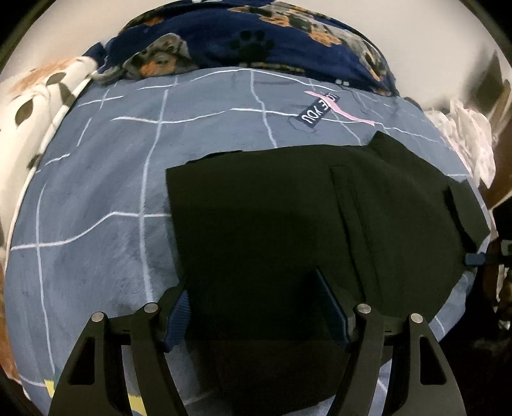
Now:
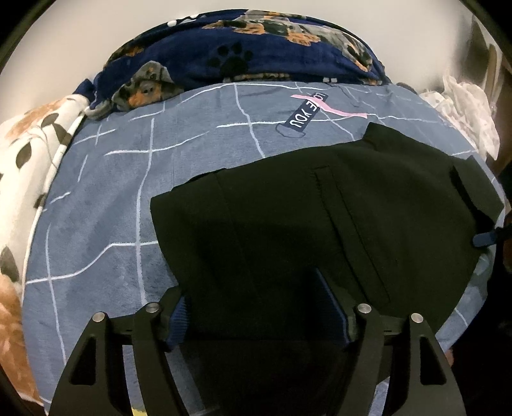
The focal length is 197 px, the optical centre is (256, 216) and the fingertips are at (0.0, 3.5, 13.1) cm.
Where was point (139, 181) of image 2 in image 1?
[146, 151]
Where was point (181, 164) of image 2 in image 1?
[192, 140]
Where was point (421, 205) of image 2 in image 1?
[416, 215]
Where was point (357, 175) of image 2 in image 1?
[366, 178]
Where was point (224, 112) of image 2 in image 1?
[238, 96]
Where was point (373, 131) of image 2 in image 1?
[380, 139]
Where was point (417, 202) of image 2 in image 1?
[413, 212]
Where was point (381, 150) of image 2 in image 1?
[385, 159]
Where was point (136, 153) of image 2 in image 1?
[144, 122]
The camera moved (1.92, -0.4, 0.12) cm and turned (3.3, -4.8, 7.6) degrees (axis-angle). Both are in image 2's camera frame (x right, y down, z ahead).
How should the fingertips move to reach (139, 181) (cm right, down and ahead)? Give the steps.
In image 1: (146, 151)
Lens distortion: large, but it mostly cancels out here
Without the rotation = (146, 151) rotated by (-3.3, 4.8, -7.6) degrees = (162, 179)
Disparity in x = 162 - 139 = 23 px
Pixels from centre = 162 - 256 = -94 px
Depth = (focal length * move right - pixels from centre * move ahead) / disparity = (197 * 1.92 - (-94) * 0.12) / 23 = (378.24 - (-11.28)) / 23 = 389.52 / 23 = 16.9 cm
Right of the camera: about -11.7 cm
Down from the camera: about -3.4 cm
From the fingertips = (right, down, depth) - fingertips = (-11.7, -3.4, 16.9) - (0.0, 3.5, 13.1) = (-11.7, -6.9, 3.8) cm
Between the fingers? no
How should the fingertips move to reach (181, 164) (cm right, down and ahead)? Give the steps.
In image 1: (192, 140)
Lens distortion: small
Without the rotation = (192, 140) rotated by (-3.3, 4.8, -7.6) degrees = (203, 162)
Disparity in x = 203 - 181 = 22 px
Pixels from centre = 203 - 256 = -53 px
Depth = (focal length * move right - pixels from centre * move ahead) / disparity = (197 * 1.92 - (-53) * 0.12) / 22 = (378.24 - (-6.36)) / 22 = 384.6 / 22 = 17.5 cm
Right of the camera: about -7.2 cm
Down from the camera: about -5.0 cm
From the fingertips = (right, down, depth) - fingertips = (-7.2, -5.0, 17.5) - (0.0, 3.5, 13.1) = (-7.2, -8.5, 4.4) cm
Between the fingers? no
